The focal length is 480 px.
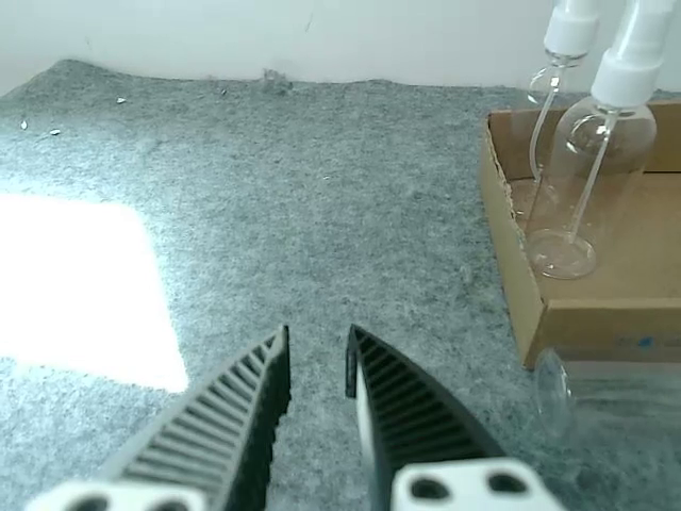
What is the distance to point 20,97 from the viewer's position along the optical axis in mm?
509

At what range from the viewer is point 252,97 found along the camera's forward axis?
0.469 meters

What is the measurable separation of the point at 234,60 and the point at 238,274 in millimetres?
282

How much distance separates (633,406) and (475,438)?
17.6cm

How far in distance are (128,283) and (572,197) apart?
26.8 cm

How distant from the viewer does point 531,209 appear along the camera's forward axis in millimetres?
317

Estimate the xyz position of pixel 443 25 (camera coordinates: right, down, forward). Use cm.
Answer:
(9.0, -20.2, 41.9)

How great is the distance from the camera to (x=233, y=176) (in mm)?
382

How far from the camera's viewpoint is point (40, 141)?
1.466 feet

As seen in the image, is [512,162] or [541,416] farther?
[512,162]

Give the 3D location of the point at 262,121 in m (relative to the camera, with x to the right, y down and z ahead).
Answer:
(-0.070, -0.123, 0.435)

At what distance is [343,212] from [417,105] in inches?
6.08

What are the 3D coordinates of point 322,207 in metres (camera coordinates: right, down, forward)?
(-0.012, -0.036, 0.343)

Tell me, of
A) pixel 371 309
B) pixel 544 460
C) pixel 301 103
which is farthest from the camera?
pixel 301 103

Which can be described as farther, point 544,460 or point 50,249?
point 50,249

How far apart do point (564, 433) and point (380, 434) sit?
0.158 meters

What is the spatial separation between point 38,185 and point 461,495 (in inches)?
17.03

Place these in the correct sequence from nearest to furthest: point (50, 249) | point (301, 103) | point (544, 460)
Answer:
1. point (544, 460)
2. point (50, 249)
3. point (301, 103)

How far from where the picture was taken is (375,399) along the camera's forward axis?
0.326ft

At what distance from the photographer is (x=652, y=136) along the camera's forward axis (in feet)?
0.725

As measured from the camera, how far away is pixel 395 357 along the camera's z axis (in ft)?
0.373

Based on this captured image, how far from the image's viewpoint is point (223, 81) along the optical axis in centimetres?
49.8

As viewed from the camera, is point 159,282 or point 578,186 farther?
point 159,282
